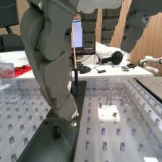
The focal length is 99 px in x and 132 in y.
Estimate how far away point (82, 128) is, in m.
0.169
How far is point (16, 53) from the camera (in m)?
1.141
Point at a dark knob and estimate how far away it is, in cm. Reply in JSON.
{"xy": [56, 131], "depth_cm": 14.5}
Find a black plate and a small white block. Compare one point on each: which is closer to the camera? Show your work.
Black plate: pixel (54, 141), depth ≈ 14.0 cm
Small white block: pixel (108, 113), depth ≈ 18.9 cm
Compare the depths: 14.0 < 18.9
Answer: black plate
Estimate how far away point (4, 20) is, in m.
1.148
